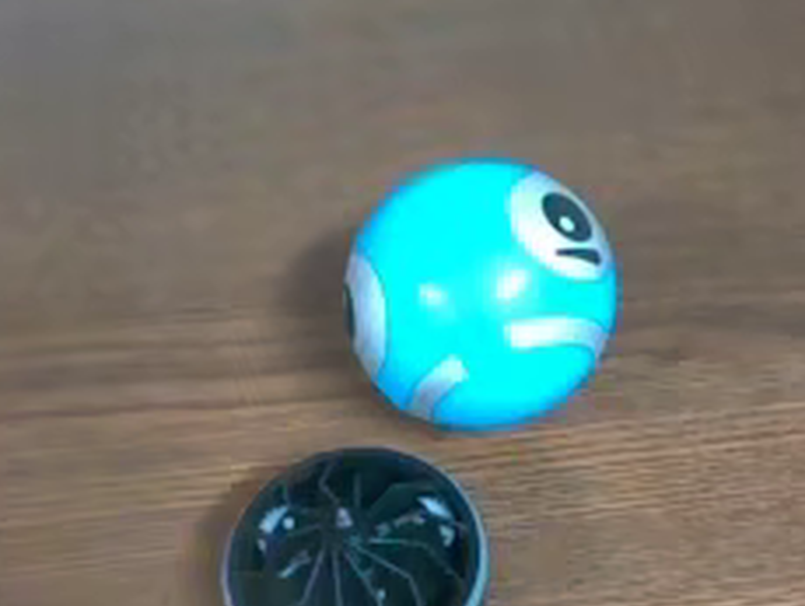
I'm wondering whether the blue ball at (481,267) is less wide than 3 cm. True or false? False
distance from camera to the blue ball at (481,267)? 0.231 m
